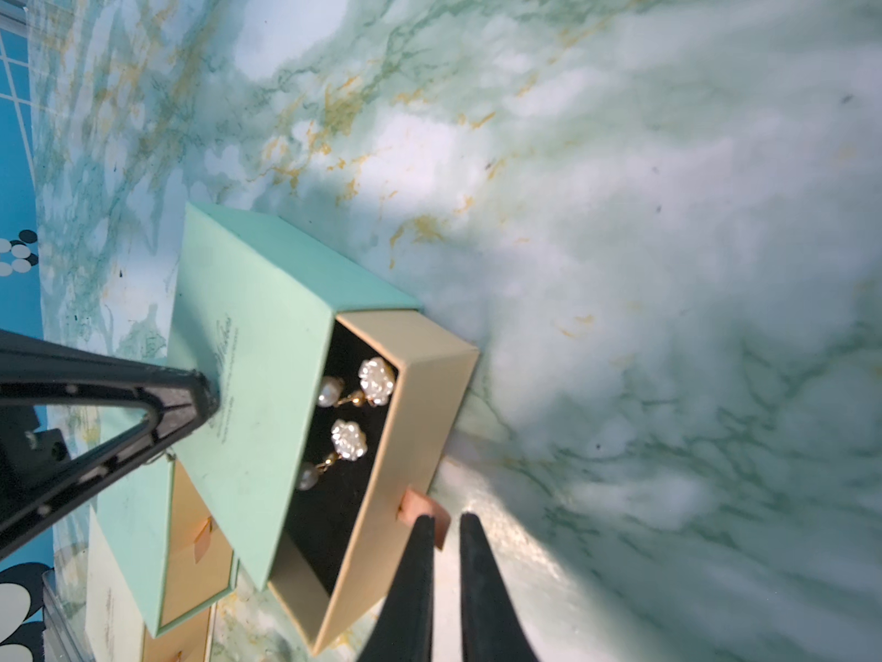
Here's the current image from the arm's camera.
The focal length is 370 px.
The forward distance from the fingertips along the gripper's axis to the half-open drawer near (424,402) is 0.012 metres.
